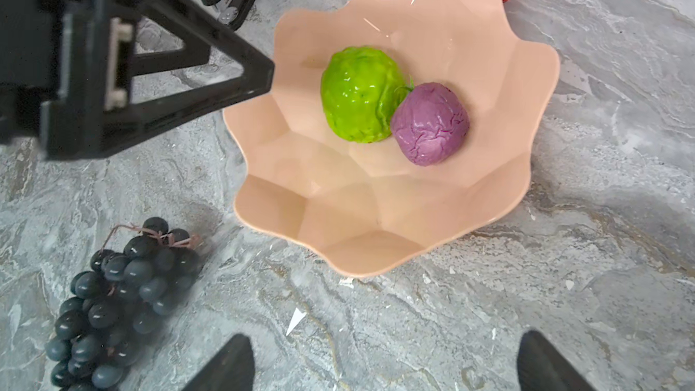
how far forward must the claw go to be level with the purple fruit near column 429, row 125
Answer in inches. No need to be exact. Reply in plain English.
7 inches in the pointing direction.

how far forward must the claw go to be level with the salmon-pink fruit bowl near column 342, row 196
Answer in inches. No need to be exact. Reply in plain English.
7 inches in the pointing direction.

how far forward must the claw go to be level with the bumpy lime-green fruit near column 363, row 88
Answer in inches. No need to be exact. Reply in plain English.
7 inches in the pointing direction.

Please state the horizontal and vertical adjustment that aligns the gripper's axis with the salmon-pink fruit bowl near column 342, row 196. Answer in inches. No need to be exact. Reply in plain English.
The alignment correction needed for the salmon-pink fruit bowl near column 342, row 196 in the end effector's frame is 1 inch to the left and 3 inches down.

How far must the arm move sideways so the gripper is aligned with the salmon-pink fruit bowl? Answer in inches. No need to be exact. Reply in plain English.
1 inch left to line up with the salmon-pink fruit bowl.

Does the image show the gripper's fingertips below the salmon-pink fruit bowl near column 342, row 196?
Yes.

